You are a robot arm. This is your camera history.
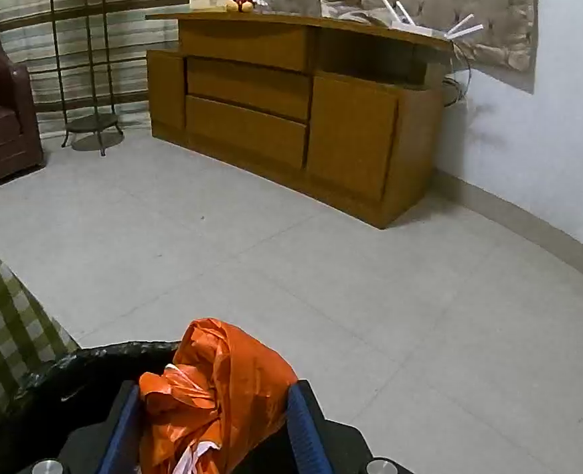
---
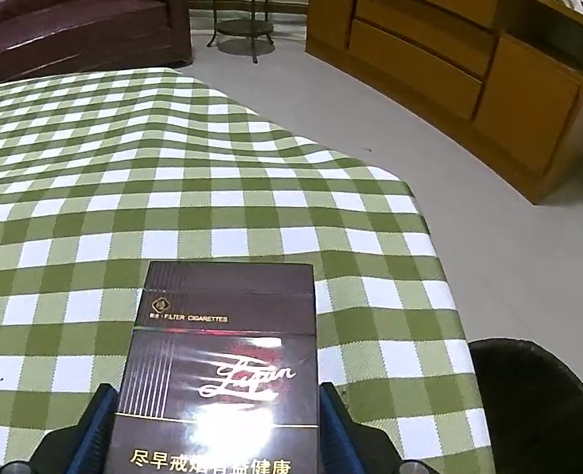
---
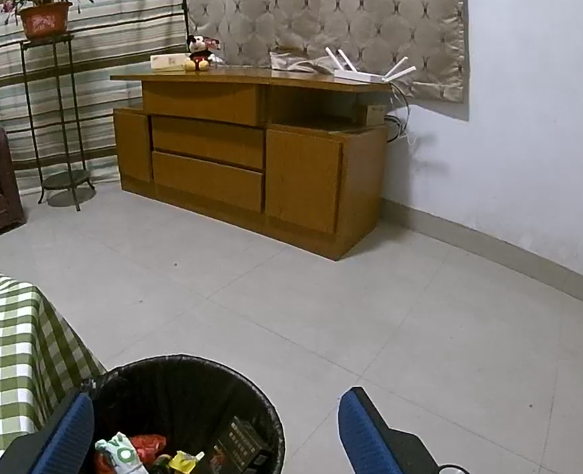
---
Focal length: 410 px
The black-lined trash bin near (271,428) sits 0.359 meters from the camera.
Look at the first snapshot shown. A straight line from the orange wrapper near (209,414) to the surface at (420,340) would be 0.962 meters long.
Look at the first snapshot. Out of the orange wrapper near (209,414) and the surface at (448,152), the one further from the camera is the surface at (448,152).
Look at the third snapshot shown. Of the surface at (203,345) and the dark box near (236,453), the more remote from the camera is the surface at (203,345).
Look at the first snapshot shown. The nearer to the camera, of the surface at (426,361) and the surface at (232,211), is the surface at (426,361).
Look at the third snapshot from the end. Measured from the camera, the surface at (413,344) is 0.949 meters away.
